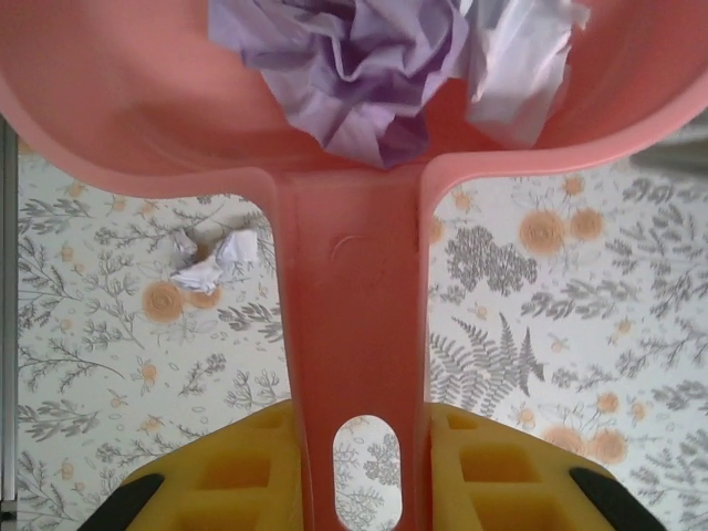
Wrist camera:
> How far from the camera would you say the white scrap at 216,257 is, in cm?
38.6 cm from the camera.
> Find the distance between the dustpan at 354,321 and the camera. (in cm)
That's 7.3 cm.
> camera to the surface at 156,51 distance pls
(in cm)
Looks like 10.1 cm.
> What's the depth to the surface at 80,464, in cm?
39.7 cm.
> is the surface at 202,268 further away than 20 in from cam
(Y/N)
N
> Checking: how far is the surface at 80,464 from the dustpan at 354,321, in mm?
About 449 mm apart.
